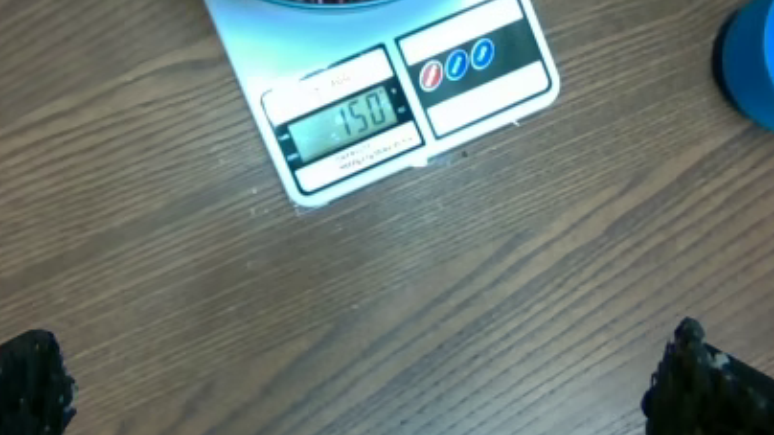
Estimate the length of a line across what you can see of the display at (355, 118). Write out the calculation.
Real size ≈ 5.2 cm
Opposite edges: (296, 144), (391, 103)
Size in the image = sqrt((391 - 296)^2 + (144 - 103)^2) = 103 px
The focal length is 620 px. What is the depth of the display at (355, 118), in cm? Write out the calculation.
Depth = focal length * real size / size in the image = 620 * 5.2 / 103 = 31.3 cm
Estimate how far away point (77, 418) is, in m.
0.316
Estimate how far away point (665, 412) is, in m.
0.097
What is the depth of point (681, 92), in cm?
34.4
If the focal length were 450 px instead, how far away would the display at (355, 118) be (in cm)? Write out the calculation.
Depth = focal length * real size / size in the image = 450 * 5.2 / 103 = 22.7 cm
